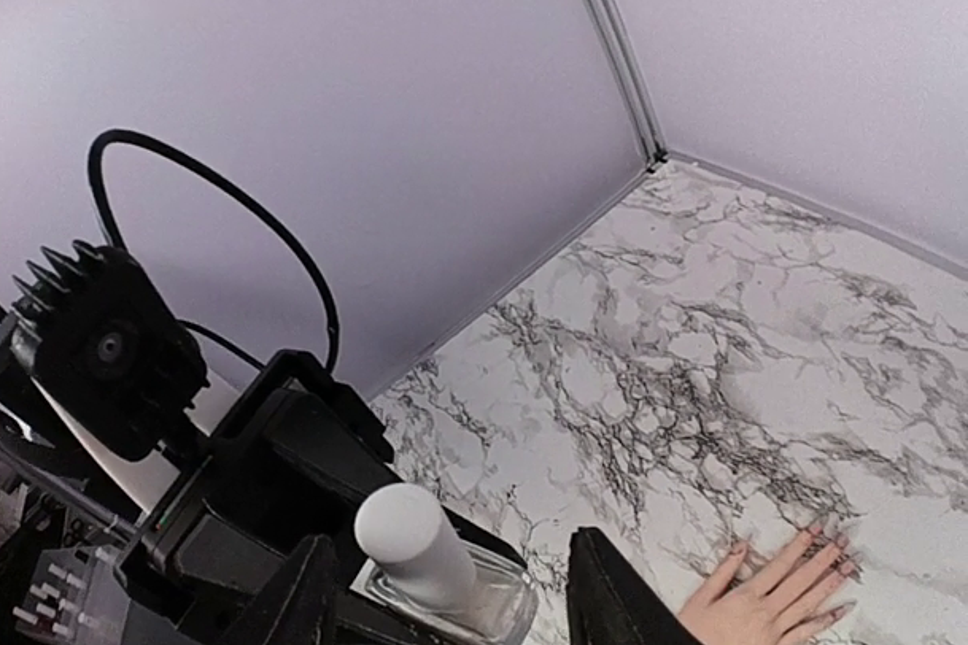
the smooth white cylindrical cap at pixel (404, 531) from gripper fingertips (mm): 15
